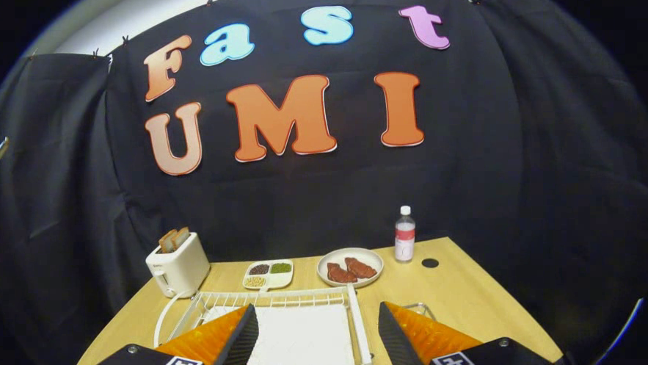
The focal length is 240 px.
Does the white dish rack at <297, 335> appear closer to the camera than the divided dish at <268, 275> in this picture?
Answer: Yep
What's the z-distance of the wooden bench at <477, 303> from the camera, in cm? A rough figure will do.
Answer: ~39cm
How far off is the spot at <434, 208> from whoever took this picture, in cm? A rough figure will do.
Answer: ~81cm
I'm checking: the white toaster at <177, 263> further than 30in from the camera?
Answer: Nope
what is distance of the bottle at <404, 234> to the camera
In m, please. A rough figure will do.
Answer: ~0.62m
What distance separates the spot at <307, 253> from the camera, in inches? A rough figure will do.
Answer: ~33in
